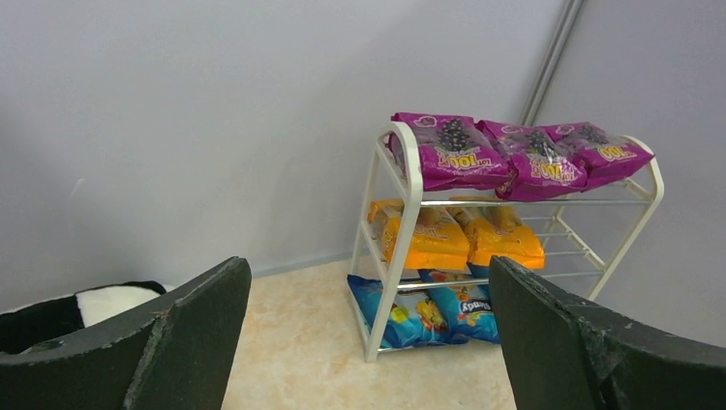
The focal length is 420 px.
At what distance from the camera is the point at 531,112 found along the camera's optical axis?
1.02 meters

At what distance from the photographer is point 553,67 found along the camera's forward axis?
96.0 cm

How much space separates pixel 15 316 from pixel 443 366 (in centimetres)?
66.3

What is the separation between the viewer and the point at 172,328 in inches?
3.54

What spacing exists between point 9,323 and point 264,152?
43.6cm

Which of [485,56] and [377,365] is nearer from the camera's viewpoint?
[377,365]

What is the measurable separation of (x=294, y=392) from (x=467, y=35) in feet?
2.42

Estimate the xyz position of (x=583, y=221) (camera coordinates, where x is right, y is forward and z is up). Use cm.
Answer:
(51.2, 96.1, -4.0)

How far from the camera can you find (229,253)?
861 millimetres

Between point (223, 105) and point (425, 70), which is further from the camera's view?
point (425, 70)

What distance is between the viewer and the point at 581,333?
8.3 centimetres

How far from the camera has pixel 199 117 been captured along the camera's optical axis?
2.236 ft

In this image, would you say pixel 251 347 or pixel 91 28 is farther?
pixel 251 347

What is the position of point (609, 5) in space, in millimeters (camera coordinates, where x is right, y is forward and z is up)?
(503, 841, 408)

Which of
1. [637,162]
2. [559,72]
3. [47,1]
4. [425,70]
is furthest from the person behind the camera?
[559,72]

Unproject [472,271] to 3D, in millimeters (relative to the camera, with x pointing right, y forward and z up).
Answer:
(231, 874, -140)

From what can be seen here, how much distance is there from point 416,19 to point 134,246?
65.5cm

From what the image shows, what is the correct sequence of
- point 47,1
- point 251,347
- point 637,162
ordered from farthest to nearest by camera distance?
point 251,347 > point 637,162 > point 47,1

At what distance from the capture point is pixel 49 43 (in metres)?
0.54

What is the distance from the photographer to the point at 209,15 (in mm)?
605

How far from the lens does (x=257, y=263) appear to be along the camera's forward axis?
0.91 meters

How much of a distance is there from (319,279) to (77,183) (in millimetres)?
479

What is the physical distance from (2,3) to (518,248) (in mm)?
792
